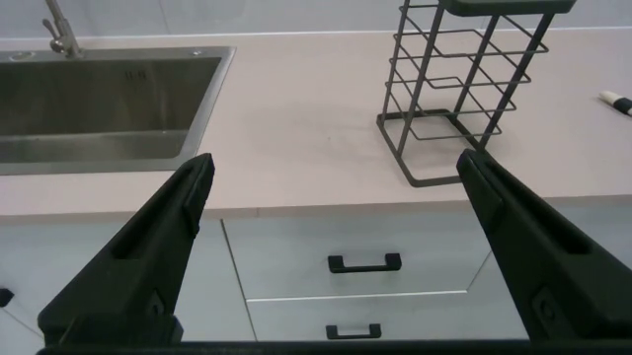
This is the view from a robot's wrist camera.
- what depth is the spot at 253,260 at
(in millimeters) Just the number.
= 420
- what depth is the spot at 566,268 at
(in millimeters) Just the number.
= 75
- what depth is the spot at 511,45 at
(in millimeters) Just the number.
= 799
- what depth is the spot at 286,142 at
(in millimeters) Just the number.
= 478
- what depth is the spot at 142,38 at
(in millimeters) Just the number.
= 758
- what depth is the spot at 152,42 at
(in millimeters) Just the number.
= 744
